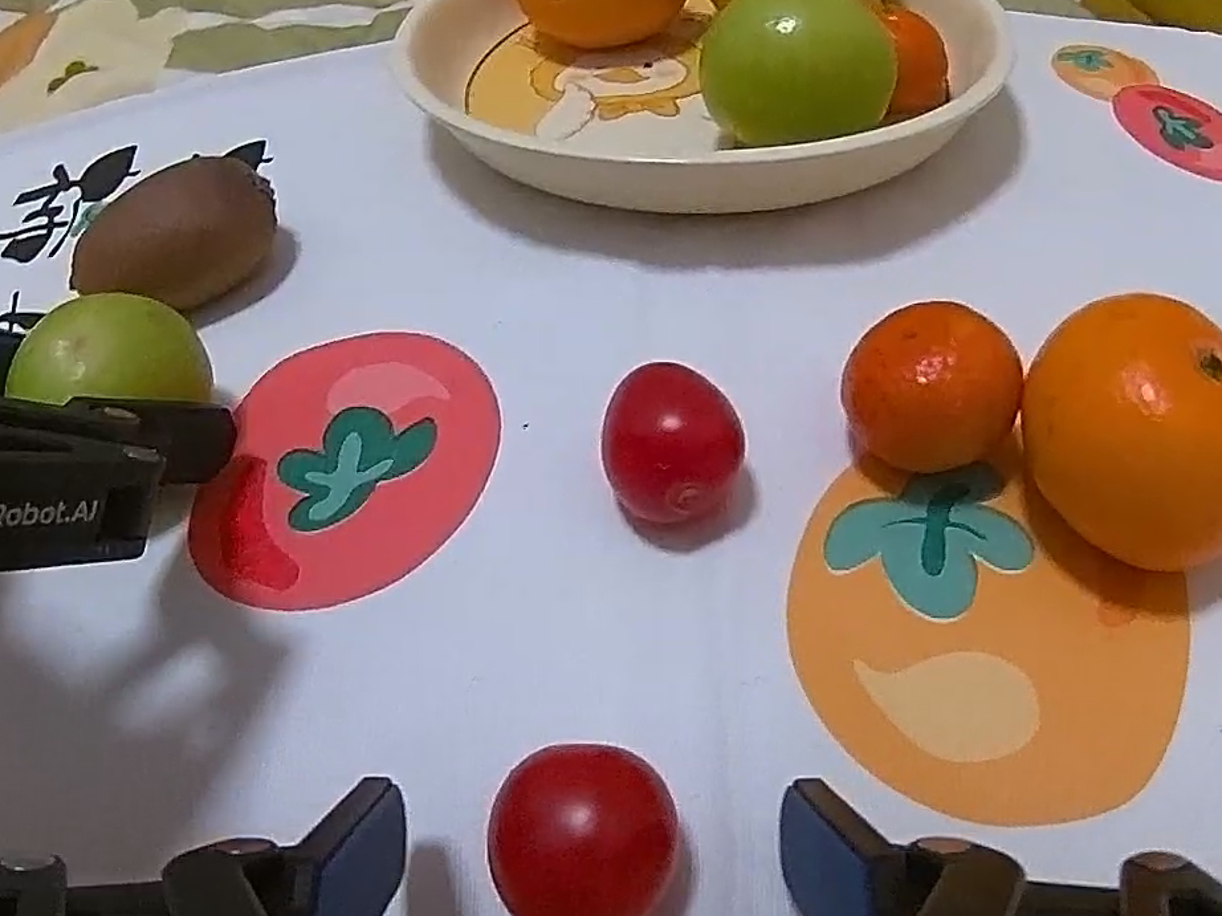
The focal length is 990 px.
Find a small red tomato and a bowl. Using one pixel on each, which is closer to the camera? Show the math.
Small red tomato: at (581, 823), depth ≈ 14.7 cm
Bowl: at (632, 112), depth ≈ 29.1 cm
Comparison: 14.7 < 29.1
Closer: small red tomato
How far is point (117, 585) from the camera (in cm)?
21.8
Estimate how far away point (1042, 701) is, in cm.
17.4
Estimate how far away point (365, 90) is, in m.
0.34
